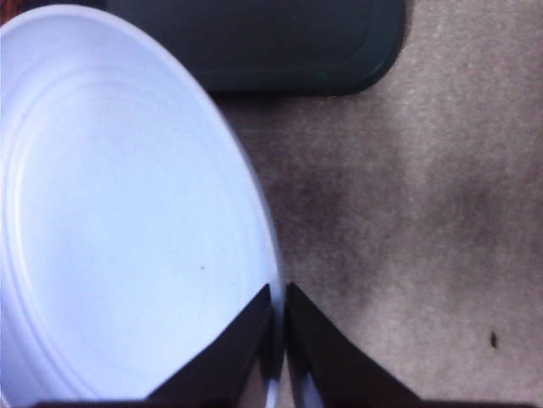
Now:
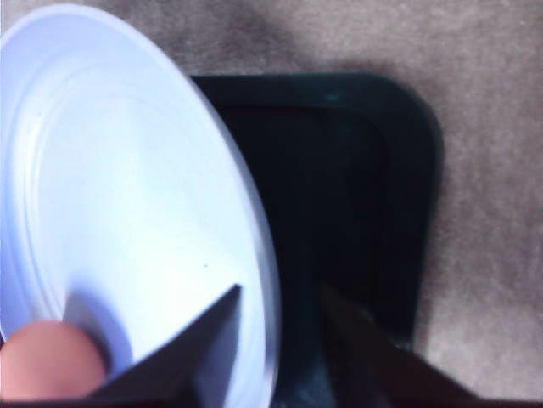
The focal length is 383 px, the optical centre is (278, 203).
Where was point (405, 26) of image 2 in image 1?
out of view
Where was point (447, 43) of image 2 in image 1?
out of view
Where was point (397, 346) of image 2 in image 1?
on the gripper
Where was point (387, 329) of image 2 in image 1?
on the gripper
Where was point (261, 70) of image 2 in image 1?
out of view
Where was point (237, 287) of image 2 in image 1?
on the gripper
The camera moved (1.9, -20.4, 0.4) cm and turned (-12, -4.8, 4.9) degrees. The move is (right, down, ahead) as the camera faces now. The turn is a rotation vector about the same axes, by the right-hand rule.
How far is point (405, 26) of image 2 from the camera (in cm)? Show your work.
Match in image 1: out of view, so can't triangulate
Estimated depth ≈ 10.5 cm
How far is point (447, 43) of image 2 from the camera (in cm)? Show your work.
Match in image 1: out of view, so can't triangulate
Estimated depth ≈ 10.1 cm
